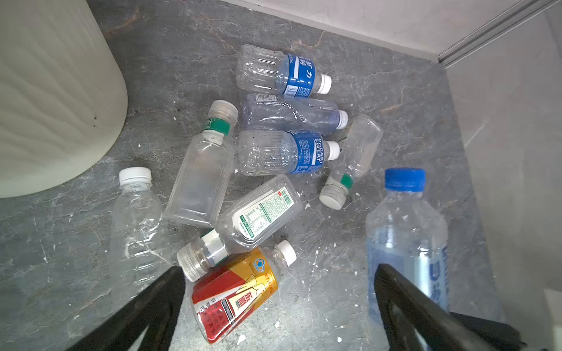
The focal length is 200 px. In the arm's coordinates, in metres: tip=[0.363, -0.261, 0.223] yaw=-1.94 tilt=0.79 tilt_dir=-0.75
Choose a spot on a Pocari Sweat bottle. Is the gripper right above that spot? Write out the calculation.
Pocari Sweat bottle: pixel (272, 72)
Going straight down, the gripper lands at: (233, 244)
Offset right in the image ~ 0.045 m
Offset up in the image ~ 0.230 m
Image right, in the arm's axes = (cos(yaw), sin(yaw)) = (cos(-1.94), sin(-1.94)) = (-0.361, -0.933)
Image up, in the arm's axes = (-sin(yaw), cos(yaw)) = (0.933, -0.361)
Move = offset right * image right + offset up * image up = 0.045 * (-0.361, -0.933) + 0.230 * (0.933, -0.361) = (0.198, -0.125) m
Target = tip + move = (0.363, -0.261) + (0.198, -0.125) = (0.561, -0.386) m
Distance to move = sqrt(0.198**2 + (-0.125)**2) = 0.234 m
Lined up (within 0.02 m)? 0.234 >= 0.02, so no
